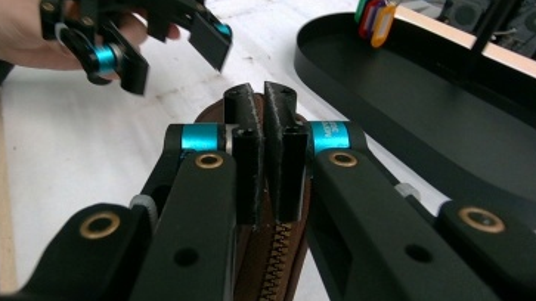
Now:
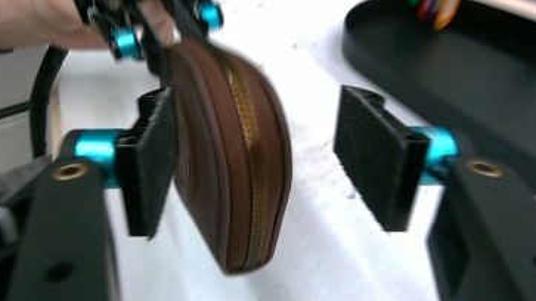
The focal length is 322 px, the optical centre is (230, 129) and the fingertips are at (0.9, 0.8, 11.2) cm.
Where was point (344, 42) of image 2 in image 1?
[296, 56]
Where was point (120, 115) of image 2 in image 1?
[72, 126]
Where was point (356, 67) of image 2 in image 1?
[304, 80]
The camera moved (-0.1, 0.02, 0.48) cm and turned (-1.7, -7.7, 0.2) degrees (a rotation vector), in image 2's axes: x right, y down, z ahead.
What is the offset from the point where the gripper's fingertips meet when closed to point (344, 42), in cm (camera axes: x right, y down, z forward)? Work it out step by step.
Same point in image 1: (296, 56)
Lens distortion: small
With the camera's turn undone = (296, 56) rotated by (1.7, 7.7, -0.2) degrees = (343, 43)
Parallax in x = 343 - 344 = -1 px, too small to triangulate
Depth ~ 32.1 cm
Right of the camera = (x - centre x) * depth / focal length = (344 - 230) * 32.1 / 322 = 11.4 cm
Down from the camera = (y - centre y) * depth / focal length = (42 - 129) * 32.1 / 322 = -8.7 cm
From the fingertips = (right, down, depth) - fingertips = (11.4, -8.7, 32.1) - (0.9, 0.8, 11.2) = (10.5, -9.5, 20.9) cm
Between the fingers? no
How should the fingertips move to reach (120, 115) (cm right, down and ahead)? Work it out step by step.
Same point in image 1: (72, 126)
Lens distortion: small
With the camera's turn undone = (72, 126) rotated by (1.7, 7.7, -0.2) degrees = (123, 117)
Parallax in x = 123 - 120 = 3 px, too small to triangulate
Depth ~ 30.8 cm
Right of the camera = (x - centre x) * depth / focal length = (120 - 230) * 30.8 / 322 = -10.5 cm
Down from the camera = (y - centre y) * depth / focal length = (115 - 129) * 30.8 / 322 = -1.3 cm
From the fingertips = (right, down, depth) - fingertips = (-10.5, -1.3, 30.8) - (0.9, 0.8, 11.2) = (-11.4, -2.1, 19.6) cm
Between the fingers? no
